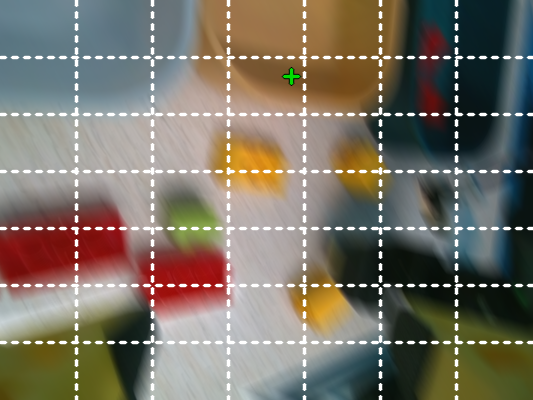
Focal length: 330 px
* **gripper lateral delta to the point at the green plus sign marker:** Right 1.6 centimetres.
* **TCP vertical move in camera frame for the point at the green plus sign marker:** Up.
